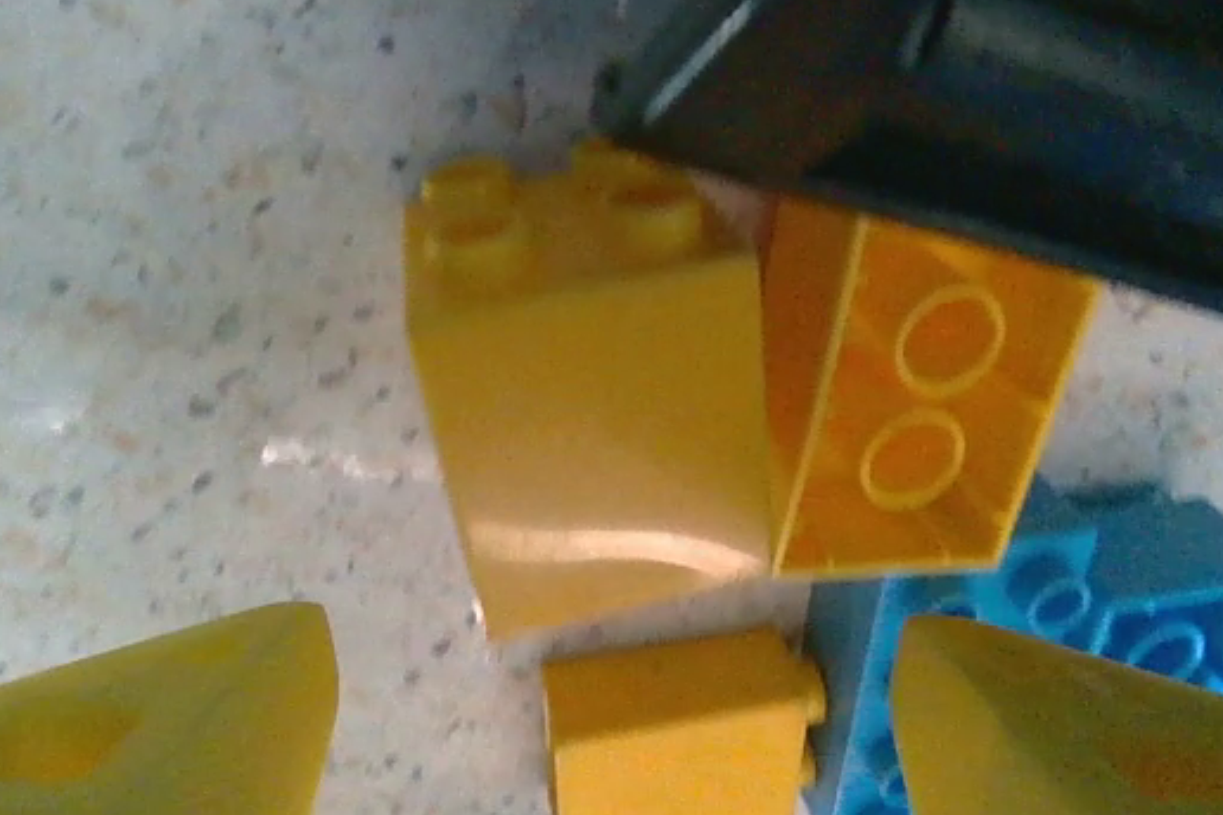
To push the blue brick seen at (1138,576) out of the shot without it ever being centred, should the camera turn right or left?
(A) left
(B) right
A
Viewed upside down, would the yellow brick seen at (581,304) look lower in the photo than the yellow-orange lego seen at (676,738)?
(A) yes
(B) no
A
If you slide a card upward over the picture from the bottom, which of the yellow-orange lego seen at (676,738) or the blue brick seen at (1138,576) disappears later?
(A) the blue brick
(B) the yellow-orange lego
A
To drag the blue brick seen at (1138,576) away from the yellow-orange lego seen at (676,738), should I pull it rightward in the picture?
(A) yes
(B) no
A
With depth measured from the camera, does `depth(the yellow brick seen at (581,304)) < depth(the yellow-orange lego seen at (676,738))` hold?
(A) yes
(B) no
A
